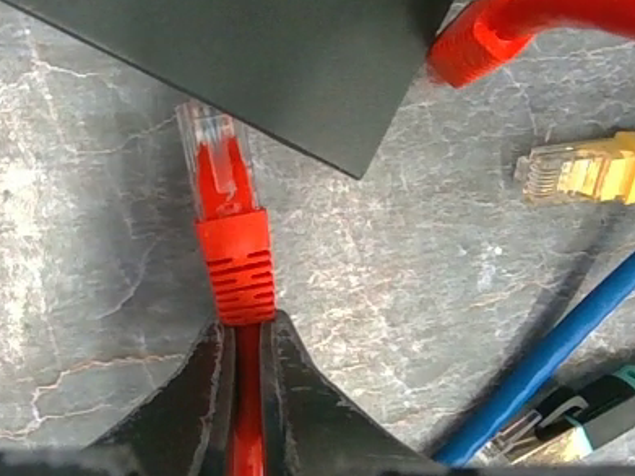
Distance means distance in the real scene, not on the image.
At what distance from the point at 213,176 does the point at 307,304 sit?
0.143 ft

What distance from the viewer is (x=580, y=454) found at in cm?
16.8

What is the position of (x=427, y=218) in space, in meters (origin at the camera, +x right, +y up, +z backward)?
(0.024, 0.004, -0.157)

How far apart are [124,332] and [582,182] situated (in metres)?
0.102

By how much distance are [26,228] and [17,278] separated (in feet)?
0.035

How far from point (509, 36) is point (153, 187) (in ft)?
0.241

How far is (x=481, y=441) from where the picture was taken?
0.166 meters

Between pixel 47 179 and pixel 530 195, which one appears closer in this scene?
pixel 47 179

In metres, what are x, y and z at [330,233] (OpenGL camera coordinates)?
(0.002, 0.001, -0.152)

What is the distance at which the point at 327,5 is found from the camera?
11.7 centimetres

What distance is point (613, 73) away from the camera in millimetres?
159

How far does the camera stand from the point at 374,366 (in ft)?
0.530

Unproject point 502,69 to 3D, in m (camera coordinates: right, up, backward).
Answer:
(0.039, 0.036, -0.153)

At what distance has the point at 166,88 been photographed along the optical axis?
5.46 inches

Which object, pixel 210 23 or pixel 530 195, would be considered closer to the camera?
pixel 210 23

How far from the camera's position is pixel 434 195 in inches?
6.14

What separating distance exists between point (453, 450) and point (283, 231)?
6.6cm

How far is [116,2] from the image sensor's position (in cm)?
10.9

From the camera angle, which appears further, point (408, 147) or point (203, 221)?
point (408, 147)

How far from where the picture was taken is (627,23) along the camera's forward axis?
78mm

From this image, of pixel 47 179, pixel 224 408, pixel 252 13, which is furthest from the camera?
pixel 47 179

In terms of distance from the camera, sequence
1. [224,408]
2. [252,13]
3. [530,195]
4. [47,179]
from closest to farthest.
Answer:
[224,408]
[252,13]
[47,179]
[530,195]
